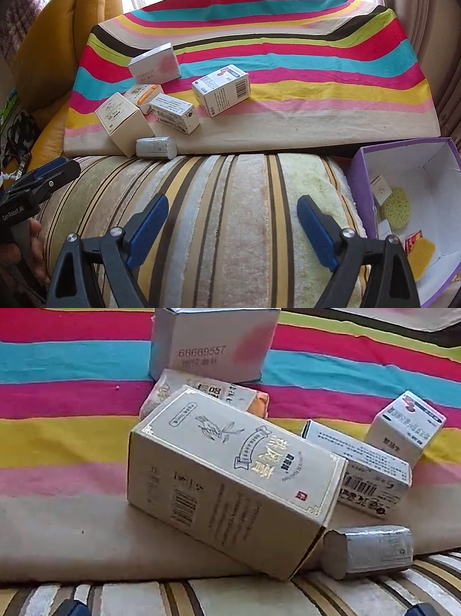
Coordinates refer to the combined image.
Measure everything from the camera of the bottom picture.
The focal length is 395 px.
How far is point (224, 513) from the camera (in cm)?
17.7
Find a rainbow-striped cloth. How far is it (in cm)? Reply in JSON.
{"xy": [11, 356], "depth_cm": 26.5}
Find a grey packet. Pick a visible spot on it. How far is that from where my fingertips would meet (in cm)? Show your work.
Where the fingertips would meet: pixel (245, 595), depth ≈ 13.1 cm
Grey packet: pixel (368, 551), depth ≈ 19.2 cm
Ahead = object depth - fingertip depth = 19.2 - 13.1 = 6.1 cm
Right of the fingertips ≈ 6.2 cm
Down from the fingertips ≈ -0.5 cm
Straight-line distance = √(ahead² + right² + down²) = √(6.1² + 6.2² + (-0.5)²) = 8.7 cm
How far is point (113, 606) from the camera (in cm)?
15.6
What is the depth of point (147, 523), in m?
0.20
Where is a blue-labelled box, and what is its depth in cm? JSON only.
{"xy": [406, 424], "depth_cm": 25.7}
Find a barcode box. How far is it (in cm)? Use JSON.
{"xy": [371, 468], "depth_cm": 22.3}
